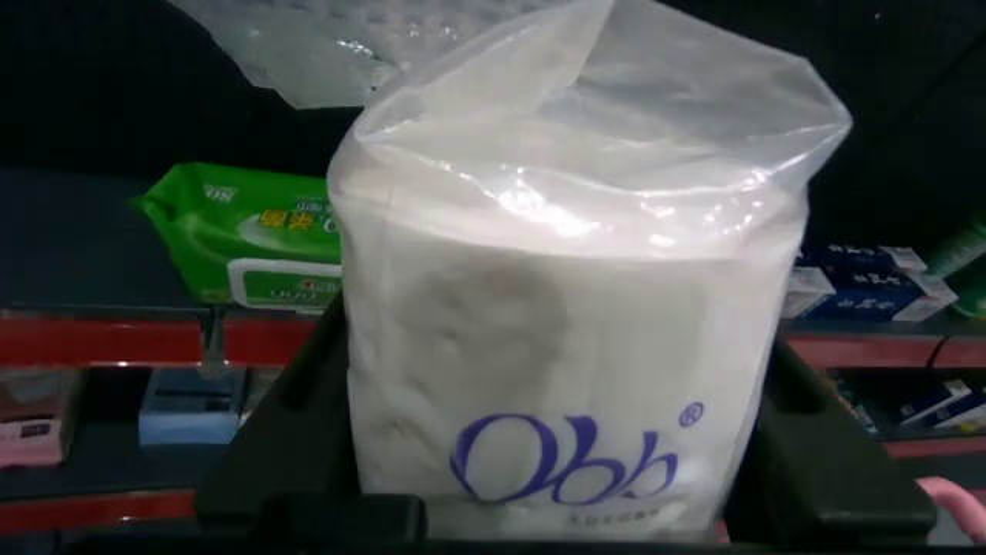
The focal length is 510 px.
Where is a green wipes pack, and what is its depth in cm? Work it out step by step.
Position in the image: (244, 224)
Opposite edges: (233, 299), (246, 170)
Size in pixels = sqrt((246 - 233)^2 + (299 - 170)^2) = 130 px
True size: about 9.1 cm
Distance = focal length * true size / size in pixels = 510 * 9.1 / 130 = 35.7 cm
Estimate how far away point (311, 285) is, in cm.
36.0
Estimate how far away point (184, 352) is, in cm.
39.9
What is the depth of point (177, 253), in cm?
33.1
